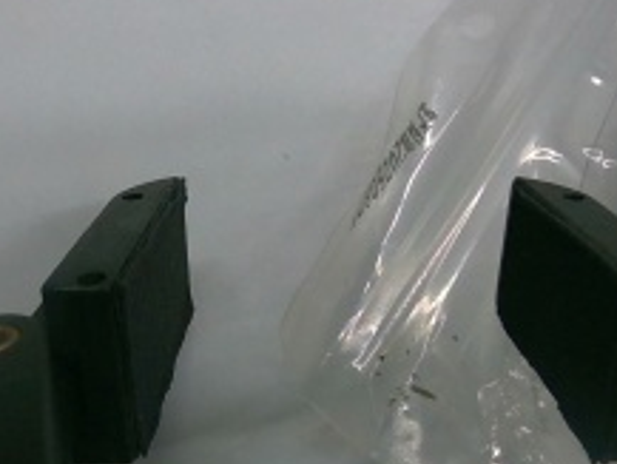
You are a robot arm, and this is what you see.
depth of the point at (561, 175)
Roughly is fine. Reply in plain English. Answer: 0.12 metres from the camera.
Compared with the point at (462, 106), is the point at (575, 194) farther from the camera? (yes/no) Answer: no
How much distance separates the camera from the point at (243, 439)? Roughly is fine. Reply in plain English. Answer: Estimated at 0.10 metres.
Is the point at (473, 288) out past 0.07 metres from the camera? (yes/no) Answer: yes
I want to know how far the point at (234, 288) is from the point at (473, 288). Roughly is fine. Reply in plain English. Answer: About 0.04 metres.
What distance is the point at (558, 115) from the camera at? Roughly is fine. Reply in plain English. Answer: It's 0.14 metres away.
Q: distance between the point at (561, 175) and the point at (575, 194)? Roughly is fine. Reply in plain English. Answer: The distance is about 0.03 metres.
Distance, the point at (462, 106) to the point at (558, 115)? Roughly is fine. Reply in plain English. Answer: About 0.02 metres.
